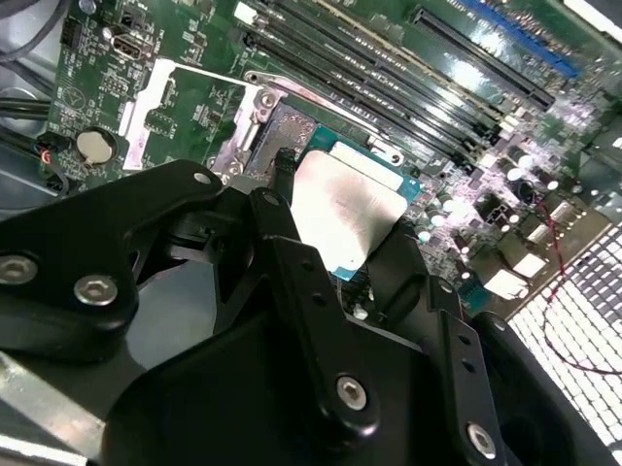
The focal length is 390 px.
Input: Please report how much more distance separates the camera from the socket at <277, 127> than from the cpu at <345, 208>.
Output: Depth difference is 76 millimetres.
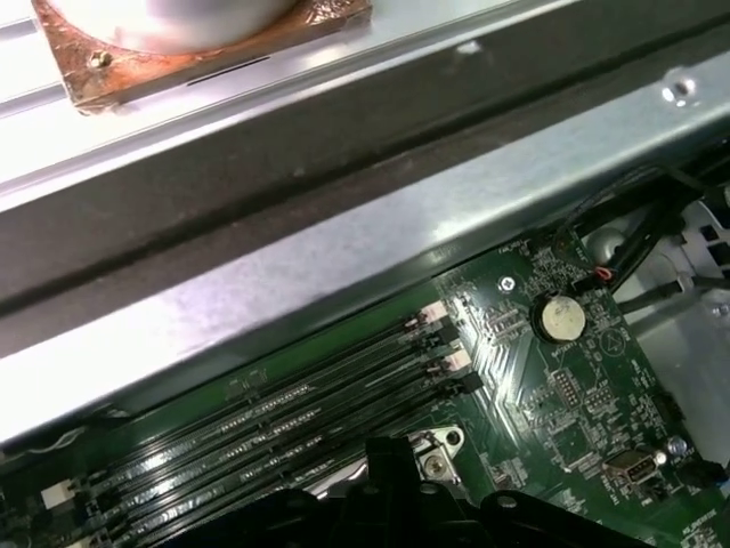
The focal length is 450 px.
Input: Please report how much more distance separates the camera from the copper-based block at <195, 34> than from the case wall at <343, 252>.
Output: Depth difference is 173 millimetres.
